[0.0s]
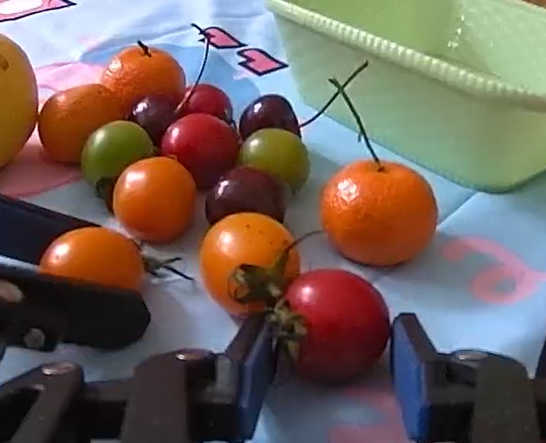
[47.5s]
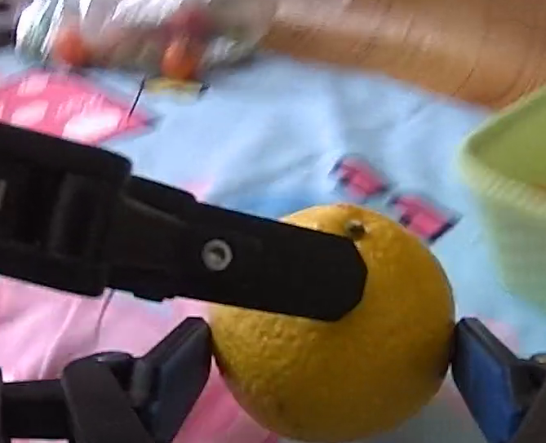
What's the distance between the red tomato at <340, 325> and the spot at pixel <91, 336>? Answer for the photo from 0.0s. They're about 6.7 centimetres apart.
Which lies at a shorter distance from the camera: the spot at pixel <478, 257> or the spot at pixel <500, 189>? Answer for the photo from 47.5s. The spot at pixel <500, 189>, by the look of it.
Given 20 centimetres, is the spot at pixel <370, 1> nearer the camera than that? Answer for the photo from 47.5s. no
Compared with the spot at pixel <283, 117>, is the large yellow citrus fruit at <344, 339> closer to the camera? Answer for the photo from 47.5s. yes
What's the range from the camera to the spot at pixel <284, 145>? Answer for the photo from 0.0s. It's about 22.7 centimetres away.
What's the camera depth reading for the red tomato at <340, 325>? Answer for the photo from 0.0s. It's 13.9 centimetres away.
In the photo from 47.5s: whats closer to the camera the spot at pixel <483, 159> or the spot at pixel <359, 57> It's the spot at pixel <483, 159>.
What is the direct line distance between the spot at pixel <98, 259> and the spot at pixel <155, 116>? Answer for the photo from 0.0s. Approximately 9.9 centimetres.
